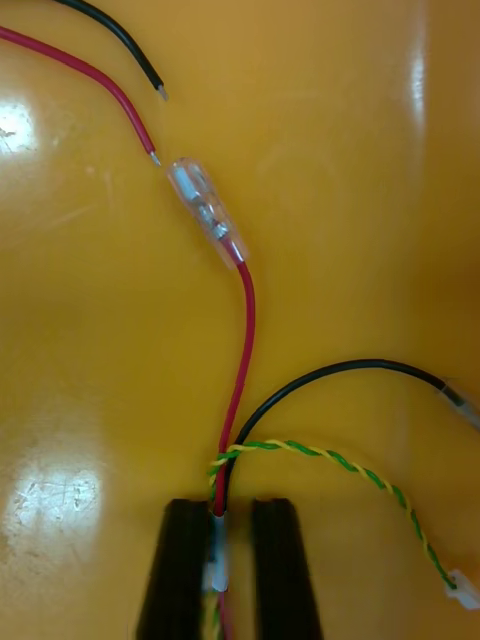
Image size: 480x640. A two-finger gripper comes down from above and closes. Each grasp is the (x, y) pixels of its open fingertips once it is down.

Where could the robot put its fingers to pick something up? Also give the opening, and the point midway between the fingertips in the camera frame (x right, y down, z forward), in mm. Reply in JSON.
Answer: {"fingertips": [[272, 499], [355, 381]], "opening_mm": 37, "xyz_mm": [19, 29, 94]}

